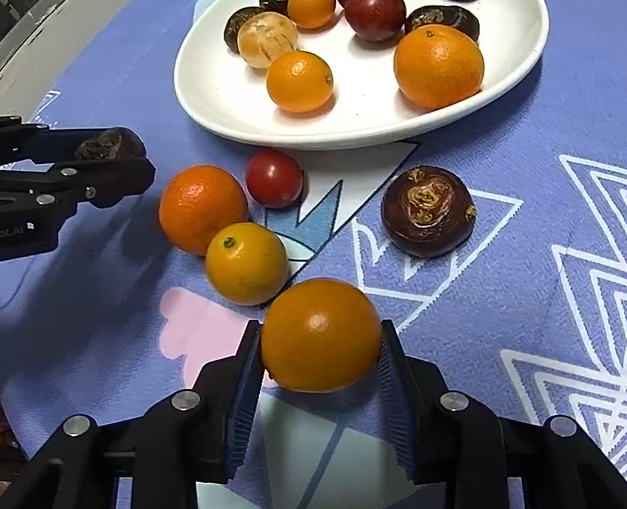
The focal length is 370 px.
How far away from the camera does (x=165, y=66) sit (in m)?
0.301

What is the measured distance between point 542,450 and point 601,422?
82 mm

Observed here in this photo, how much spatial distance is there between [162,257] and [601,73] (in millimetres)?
294

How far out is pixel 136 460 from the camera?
0.058 metres

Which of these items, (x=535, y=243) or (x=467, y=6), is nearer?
(x=535, y=243)

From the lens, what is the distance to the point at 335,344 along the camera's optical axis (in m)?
0.099

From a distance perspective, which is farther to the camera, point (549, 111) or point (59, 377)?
point (59, 377)

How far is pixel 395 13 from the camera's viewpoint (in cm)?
18.5

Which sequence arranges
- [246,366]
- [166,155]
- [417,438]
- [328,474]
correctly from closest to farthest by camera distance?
[417,438] → [246,366] → [328,474] → [166,155]

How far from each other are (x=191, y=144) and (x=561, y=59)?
0.253 meters

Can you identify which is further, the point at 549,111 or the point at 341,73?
the point at 341,73

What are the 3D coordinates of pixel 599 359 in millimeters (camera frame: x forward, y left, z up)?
(115, -116, -45)

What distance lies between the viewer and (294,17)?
0.226 metres

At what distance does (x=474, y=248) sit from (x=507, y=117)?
0.264ft

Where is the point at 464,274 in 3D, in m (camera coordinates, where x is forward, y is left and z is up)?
(0.150, -0.064, -0.009)

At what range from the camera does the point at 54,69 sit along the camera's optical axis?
940 mm

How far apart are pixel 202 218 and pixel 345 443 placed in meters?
0.115

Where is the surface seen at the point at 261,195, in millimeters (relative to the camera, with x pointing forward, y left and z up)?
(179, 25, 29)

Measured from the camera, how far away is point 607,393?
4.27 inches

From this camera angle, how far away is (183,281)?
193 mm

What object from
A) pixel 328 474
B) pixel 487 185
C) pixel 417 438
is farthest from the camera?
pixel 487 185

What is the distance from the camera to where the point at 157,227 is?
0.707 ft

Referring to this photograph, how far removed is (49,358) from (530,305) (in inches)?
11.09
